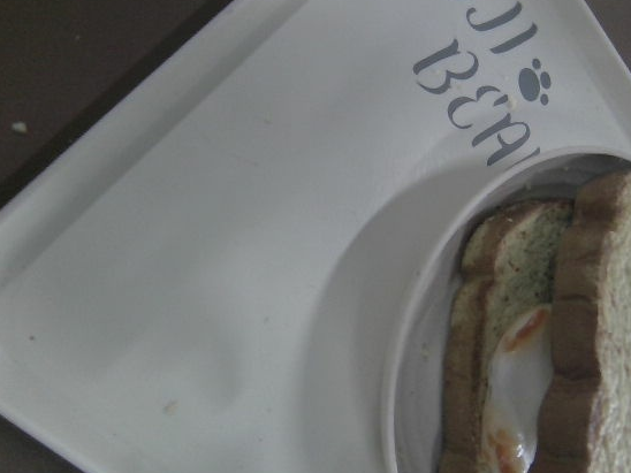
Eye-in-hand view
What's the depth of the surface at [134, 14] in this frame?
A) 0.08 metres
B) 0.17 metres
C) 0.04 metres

B) 0.17 metres

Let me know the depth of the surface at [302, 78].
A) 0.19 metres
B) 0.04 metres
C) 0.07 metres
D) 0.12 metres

A) 0.19 metres

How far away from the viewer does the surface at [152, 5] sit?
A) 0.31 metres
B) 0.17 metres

B) 0.17 metres

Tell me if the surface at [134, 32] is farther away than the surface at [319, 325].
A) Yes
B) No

B) No

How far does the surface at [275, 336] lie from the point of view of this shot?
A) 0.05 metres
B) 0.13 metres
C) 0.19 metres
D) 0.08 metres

C) 0.19 metres

